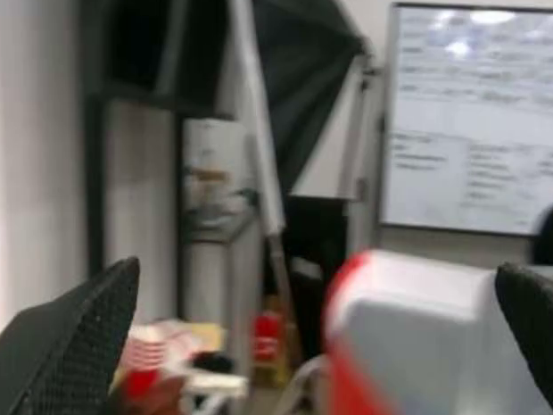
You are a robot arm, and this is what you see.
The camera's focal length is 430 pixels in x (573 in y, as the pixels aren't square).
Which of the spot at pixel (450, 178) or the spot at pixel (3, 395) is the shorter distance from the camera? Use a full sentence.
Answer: When the spot at pixel (450, 178) and the spot at pixel (3, 395) are compared by distance to the camera, the closer is the spot at pixel (3, 395).
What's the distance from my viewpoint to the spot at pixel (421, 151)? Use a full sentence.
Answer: The picture puts the spot at pixel (421, 151) at a depth of 2.61 m.
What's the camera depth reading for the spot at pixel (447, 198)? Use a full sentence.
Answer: The spot at pixel (447, 198) appears at a camera distance of 2.61 m.
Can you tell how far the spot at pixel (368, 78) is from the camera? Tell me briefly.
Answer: The spot at pixel (368, 78) sits 2.61 m from the camera.
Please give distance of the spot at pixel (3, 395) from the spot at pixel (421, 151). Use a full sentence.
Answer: The spot at pixel (3, 395) and the spot at pixel (421, 151) sit about 2.71 m from each other.
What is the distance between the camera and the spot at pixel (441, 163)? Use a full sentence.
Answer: The distance from the camera to the spot at pixel (441, 163) is 2.60 m.
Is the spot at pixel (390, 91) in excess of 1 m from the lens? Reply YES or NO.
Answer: YES.
